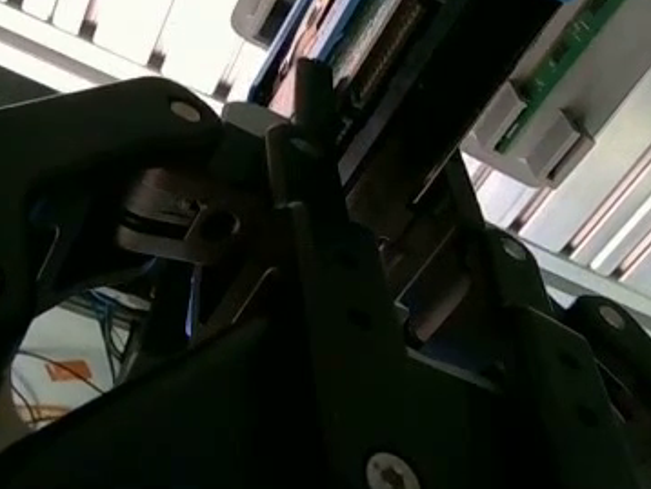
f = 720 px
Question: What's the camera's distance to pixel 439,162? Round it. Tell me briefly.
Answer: In this image, the depth of pixel 439,162 is roughly 13 cm.

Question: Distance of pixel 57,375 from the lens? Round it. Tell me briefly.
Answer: Pixel 57,375 sits 151 cm from the camera.

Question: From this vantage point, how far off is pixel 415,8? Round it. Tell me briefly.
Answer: In this image, the depth of pixel 415,8 is roughly 13 cm.

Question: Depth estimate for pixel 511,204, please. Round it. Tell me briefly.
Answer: The distance from the camera to pixel 511,204 is 44 cm.

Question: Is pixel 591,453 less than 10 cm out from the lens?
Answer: yes

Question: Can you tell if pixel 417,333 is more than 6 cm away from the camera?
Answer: yes

